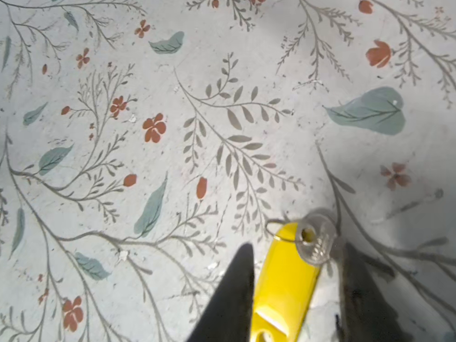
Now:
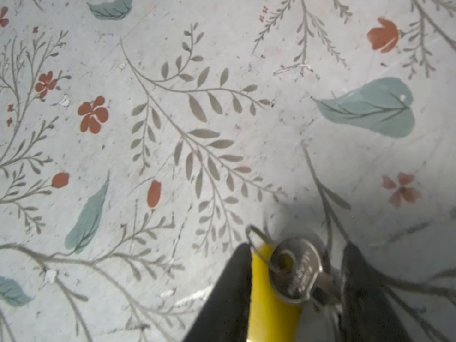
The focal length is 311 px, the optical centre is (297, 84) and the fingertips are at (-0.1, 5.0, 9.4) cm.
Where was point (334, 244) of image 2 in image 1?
[342, 222]
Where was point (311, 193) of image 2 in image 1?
[324, 182]
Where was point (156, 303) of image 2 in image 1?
[204, 274]
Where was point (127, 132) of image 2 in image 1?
[180, 140]
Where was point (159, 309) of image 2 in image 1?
[207, 278]
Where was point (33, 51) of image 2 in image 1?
[108, 81]
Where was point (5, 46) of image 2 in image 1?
[87, 78]
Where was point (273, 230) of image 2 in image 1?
[294, 212]
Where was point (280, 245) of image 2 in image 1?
[302, 221]
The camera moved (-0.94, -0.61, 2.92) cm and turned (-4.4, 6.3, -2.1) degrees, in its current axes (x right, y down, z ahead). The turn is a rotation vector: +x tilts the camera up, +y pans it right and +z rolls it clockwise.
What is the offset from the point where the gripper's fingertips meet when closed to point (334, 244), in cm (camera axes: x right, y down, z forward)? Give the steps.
In image 1: (342, 222)
Lens distortion: small
Corrected for the turn = (342, 222) rotated by (4.4, -6.3, 2.1) degrees = (302, 194)
Disparity in y = 194 - 244 = -50 px
Pixels from centre = 194 - 84 = 110 px
Depth = (focal length · move down - pixels from centre · move ahead) / disparity = (311 · (-0.61) - 110 · 2.92) / (-50) = (-189.71 - 321.2) / (-50) = -510.91 / (-50) = 10.2 cm
Right of the camera ≈ 1.2 cm
Down from the camera ≈ 4.9 cm
Offset = (right, down, depth) - fingertips = (1.2, 4.9, 10.2) - (-0.1, 5.0, 9.4) = (1.3, -0.1, 0.8) cm
Between the fingers? maybe
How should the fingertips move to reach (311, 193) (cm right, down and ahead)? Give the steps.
In image 1: (324, 182)
Lens distortion: small
Corrected for the turn = (324, 182) rotated by (4.4, -6.3, 2.1) degrees = (286, 156)
Disparity in y = 156 - 193 = -37 px
Pixels from centre = 156 - 84 = 72 px
Depth = (focal length · move down - pixels from centre · move ahead) / disparity = (311 · (-0.61) - 72 · 2.92) / (-37) = (-189.71 - 210.24) / (-37) = -399.95 / (-37) = 10.8 cm
Right of the camera ≈ 0.5 cm
Down from the camera ≈ 3.6 cm
Offset = (right, down, depth) - fingertips = (0.5, 3.6, 10.8) - (-0.1, 5.0, 9.4) = (0.6, -1.4, 1.4) cm
Between the fingers? no
